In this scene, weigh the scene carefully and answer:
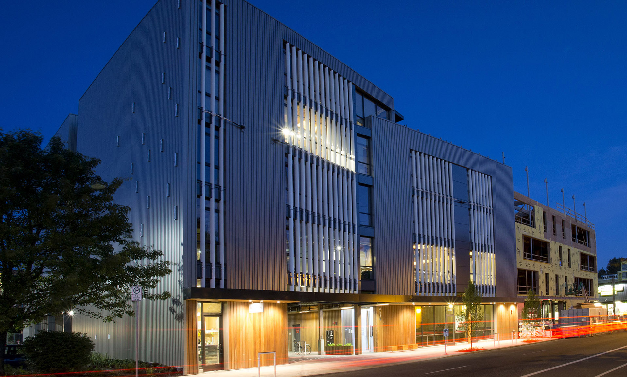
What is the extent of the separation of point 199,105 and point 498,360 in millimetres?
19020

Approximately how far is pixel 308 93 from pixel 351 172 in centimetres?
587

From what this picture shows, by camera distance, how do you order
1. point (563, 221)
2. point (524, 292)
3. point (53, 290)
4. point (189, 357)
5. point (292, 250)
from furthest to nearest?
point (563, 221)
point (524, 292)
point (292, 250)
point (189, 357)
point (53, 290)

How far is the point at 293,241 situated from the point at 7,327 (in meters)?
14.4

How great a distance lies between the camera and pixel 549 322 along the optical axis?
5034cm

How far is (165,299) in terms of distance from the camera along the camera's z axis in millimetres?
24891

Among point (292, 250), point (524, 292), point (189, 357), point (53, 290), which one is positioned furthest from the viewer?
point (524, 292)

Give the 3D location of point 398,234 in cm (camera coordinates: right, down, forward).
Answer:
(591, 319, 3825)

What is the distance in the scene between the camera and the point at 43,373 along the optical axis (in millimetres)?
20688

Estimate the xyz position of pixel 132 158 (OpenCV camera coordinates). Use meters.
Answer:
(-10.40, -1.74, 31.72)

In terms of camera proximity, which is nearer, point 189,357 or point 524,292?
point 189,357

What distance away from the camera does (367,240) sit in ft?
118

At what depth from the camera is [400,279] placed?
37375 mm

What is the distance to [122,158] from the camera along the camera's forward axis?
3328cm

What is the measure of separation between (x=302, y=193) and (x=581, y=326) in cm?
3355

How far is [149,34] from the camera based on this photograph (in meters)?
31.9

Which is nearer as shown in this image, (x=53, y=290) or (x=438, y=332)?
(x=53, y=290)

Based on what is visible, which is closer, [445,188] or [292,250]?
[292,250]

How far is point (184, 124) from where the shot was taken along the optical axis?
26.3 m

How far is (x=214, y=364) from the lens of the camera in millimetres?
25531

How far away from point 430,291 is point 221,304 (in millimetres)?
18928

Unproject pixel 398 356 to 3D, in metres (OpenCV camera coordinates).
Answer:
(5.05, 9.97, 32.69)

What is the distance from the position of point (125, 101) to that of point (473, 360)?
24818 mm
